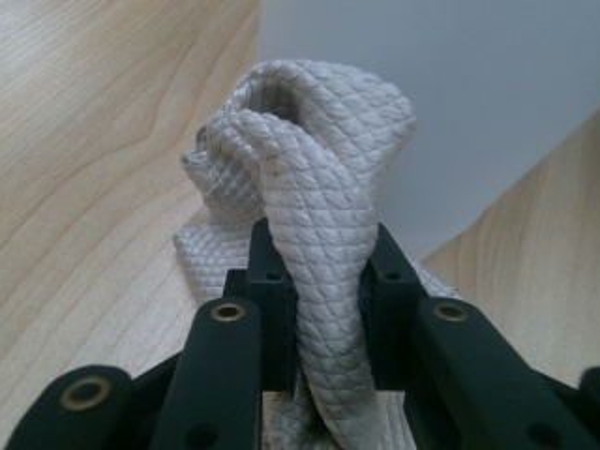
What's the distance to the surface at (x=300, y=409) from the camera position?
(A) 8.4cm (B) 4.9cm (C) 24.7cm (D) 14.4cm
A
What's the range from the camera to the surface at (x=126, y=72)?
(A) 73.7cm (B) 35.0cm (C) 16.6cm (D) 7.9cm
C
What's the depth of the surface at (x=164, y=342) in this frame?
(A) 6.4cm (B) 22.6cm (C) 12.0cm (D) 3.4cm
C
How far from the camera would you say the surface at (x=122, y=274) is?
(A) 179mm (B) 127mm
B
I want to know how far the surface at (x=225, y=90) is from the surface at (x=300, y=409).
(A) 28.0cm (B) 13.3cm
B
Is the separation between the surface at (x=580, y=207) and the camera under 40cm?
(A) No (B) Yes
B
